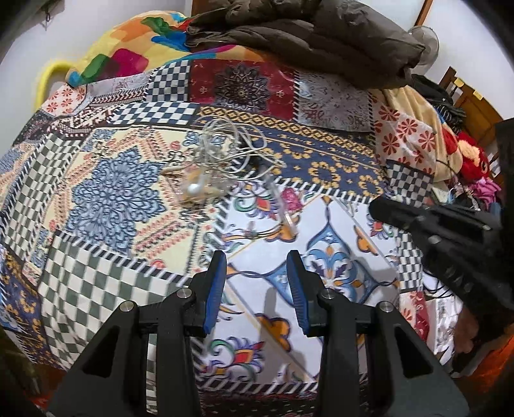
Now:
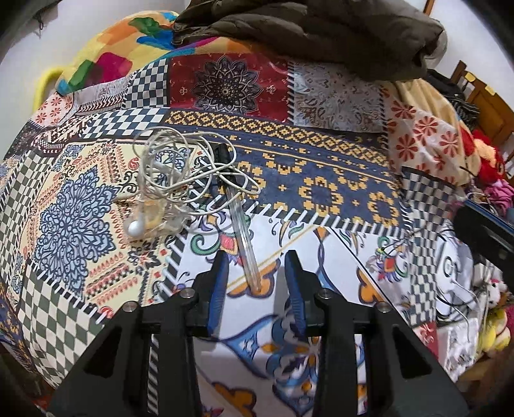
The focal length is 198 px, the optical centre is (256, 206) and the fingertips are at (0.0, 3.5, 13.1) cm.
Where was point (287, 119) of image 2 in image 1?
[292, 119]
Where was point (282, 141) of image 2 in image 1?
[293, 135]
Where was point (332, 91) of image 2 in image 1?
[330, 97]
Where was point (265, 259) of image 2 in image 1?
[289, 215]
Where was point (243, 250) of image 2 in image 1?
[274, 208]
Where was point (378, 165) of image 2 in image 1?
[366, 156]
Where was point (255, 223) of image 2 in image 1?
[280, 190]
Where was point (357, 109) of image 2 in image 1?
[350, 112]
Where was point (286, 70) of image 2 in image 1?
[293, 78]
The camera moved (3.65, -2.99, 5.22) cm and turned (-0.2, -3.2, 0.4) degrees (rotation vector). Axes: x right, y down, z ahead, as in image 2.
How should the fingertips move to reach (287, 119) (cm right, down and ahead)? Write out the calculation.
Same point in image 1: (292, 119)
Lens distortion: too large to triangulate
Depth by eye: about 27.2 cm
Right of the camera: about 4.5 cm
Down from the camera: about -13.0 cm
Offset = (right, down, depth) - fingertips = (4.5, -13.0, 27.2) - (0.0, 3.5, 13.1) = (4.5, -16.5, 14.1) cm
Between the fingers? no
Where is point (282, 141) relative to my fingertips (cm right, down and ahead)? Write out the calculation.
Same point in image 1: (293, 135)
Lens distortion: too large to triangulate
Depth by eye: about 19.6 cm
Right of the camera: about 2.6 cm
Down from the camera: about -6.7 cm
Offset = (right, down, depth) - fingertips = (2.6, -6.7, 19.6) - (0.0, 3.5, 13.1) = (2.6, -10.2, 6.5) cm
Between the fingers? no
